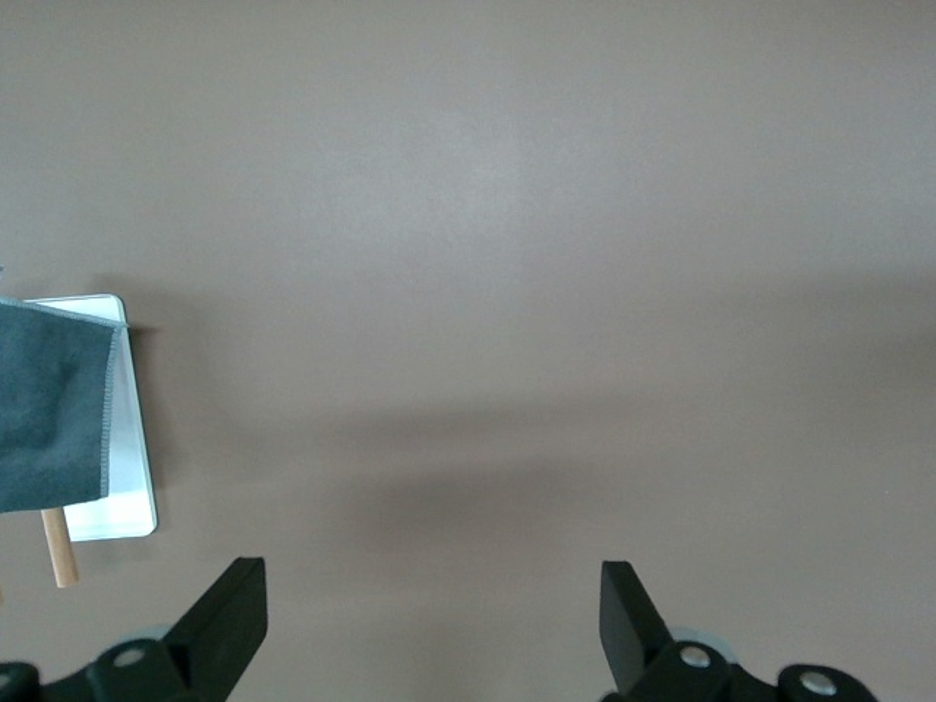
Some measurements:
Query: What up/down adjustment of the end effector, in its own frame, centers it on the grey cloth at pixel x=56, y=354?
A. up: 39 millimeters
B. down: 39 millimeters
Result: A. up: 39 millimeters
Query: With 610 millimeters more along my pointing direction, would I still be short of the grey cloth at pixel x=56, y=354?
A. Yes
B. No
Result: B. No
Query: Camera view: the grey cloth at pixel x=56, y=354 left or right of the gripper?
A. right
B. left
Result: B. left
